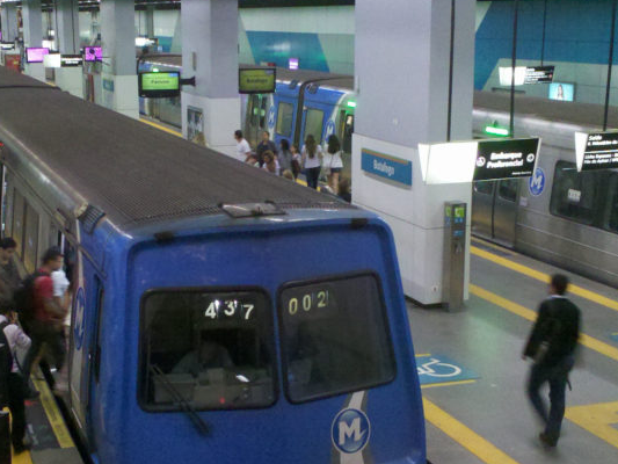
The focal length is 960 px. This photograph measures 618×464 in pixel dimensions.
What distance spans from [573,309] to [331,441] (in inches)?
119

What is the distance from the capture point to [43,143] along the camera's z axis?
9913 millimetres

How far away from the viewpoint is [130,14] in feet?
86.2

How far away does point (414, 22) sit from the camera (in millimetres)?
11820

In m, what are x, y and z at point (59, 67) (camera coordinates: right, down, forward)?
(-8.33, -5.49, 31.67)

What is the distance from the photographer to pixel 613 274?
44.4ft

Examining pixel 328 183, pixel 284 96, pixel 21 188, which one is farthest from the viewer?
pixel 284 96

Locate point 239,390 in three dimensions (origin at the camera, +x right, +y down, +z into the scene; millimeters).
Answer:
(-428, 972, 5849)

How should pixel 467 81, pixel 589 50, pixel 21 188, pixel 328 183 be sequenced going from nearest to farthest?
pixel 21 188, pixel 467 81, pixel 328 183, pixel 589 50

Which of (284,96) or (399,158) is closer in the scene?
(399,158)

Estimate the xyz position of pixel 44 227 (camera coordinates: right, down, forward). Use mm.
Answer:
(-2432, -38, 8681)

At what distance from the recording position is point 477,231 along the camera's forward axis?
55.7 ft

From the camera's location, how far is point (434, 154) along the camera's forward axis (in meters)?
10.3

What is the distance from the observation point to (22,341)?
295 inches

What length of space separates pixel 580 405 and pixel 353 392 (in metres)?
4.16

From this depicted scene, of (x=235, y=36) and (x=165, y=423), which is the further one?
(x=235, y=36)

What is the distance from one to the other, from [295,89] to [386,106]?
9468 millimetres

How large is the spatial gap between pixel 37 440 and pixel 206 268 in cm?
267

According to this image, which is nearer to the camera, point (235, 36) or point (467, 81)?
point (467, 81)

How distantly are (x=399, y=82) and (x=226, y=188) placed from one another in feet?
18.7

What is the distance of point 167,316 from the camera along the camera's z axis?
5767 millimetres

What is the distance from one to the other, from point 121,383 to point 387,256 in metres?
1.93

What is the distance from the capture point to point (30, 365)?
25.1ft
